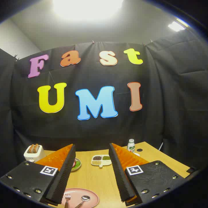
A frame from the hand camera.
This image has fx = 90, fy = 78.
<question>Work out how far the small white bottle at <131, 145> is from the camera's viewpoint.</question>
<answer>around 61.9 cm</answer>
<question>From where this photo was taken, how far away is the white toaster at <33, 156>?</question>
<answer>around 34.0 cm</answer>
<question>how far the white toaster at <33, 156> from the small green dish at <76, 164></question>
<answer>around 27.3 cm</answer>
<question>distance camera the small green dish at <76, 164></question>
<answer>around 46.1 cm</answer>
